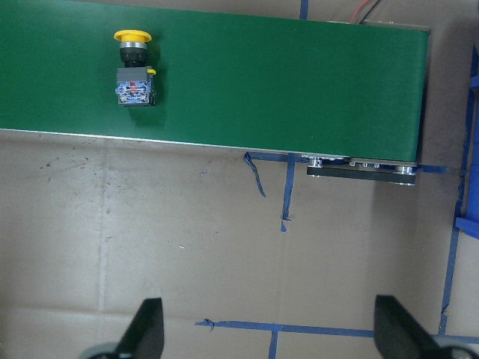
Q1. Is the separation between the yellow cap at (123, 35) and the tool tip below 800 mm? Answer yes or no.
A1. yes

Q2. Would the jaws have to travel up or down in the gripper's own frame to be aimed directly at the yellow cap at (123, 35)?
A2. up

